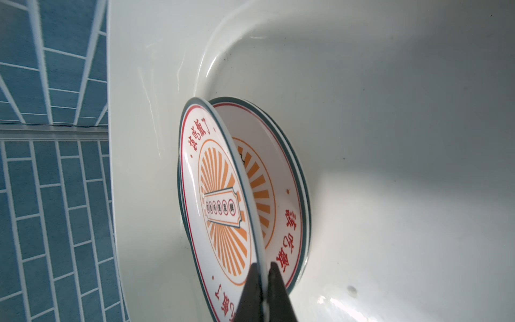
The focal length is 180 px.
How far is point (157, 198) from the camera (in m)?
0.219
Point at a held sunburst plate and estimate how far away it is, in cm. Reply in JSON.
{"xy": [220, 208], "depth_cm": 15.6}
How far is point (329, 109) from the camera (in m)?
0.111
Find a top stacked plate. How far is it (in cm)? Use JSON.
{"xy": [281, 195], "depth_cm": 13.0}
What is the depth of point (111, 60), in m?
0.140
